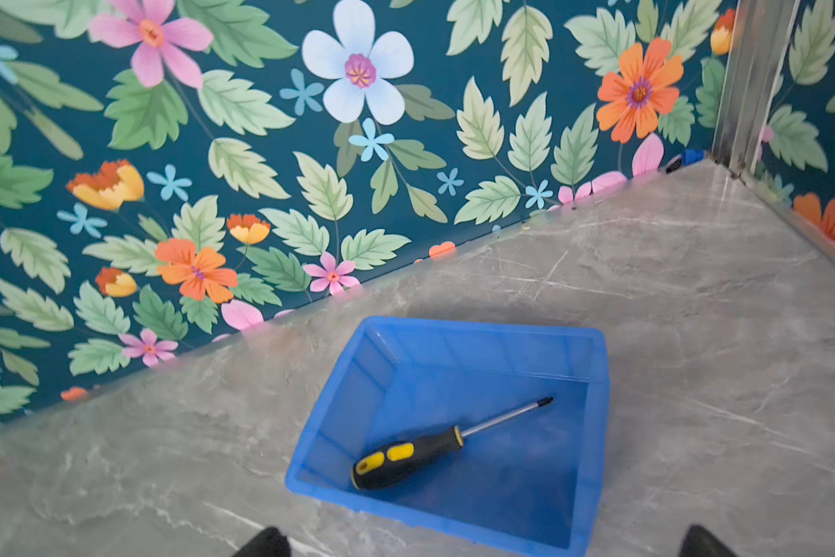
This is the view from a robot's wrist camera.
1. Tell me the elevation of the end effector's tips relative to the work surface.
177 millimetres
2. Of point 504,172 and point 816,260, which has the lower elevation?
point 816,260
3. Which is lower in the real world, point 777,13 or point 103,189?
point 777,13
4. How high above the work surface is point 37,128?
229 millimetres
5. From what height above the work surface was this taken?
277 millimetres
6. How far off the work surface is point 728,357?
0 millimetres
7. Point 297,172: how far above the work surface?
128 millimetres
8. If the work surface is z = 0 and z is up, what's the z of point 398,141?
119 millimetres
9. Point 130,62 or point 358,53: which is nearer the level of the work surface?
point 358,53
